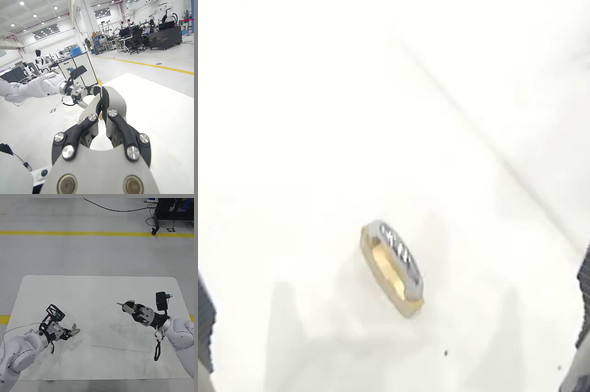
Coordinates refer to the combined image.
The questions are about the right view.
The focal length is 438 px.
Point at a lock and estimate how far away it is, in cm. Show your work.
Location: (393, 266)
Edge pixels: (371, 222), (416, 312)
Apparent size = sqrt((416 - 371)**2 + (312 - 222)**2) = 101 px
True size ~ 5.1 cm
Distance from the camera = focal length * true size / apparent size = 438 * 5.1 / 101 = 22.1 cm
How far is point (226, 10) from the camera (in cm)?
29.1
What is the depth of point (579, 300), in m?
0.23
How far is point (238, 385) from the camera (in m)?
0.21
